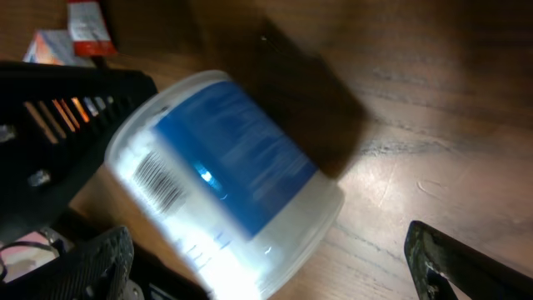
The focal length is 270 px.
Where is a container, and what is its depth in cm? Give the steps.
Position in the image: (236, 196)
Edge pixels: (140, 106), (300, 266)
Size in pixels = √((300 - 140)² + (266 - 106)²) = 226 px
Actual size ≈ 9.2 cm
Distance = focal length × actual size / size in pixels = 270 × 9.2 / 226 = 11.0 cm
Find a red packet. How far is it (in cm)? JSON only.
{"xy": [87, 29], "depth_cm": 18.9}
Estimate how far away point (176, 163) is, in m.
0.105
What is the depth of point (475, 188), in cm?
11.9
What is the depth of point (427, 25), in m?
0.105
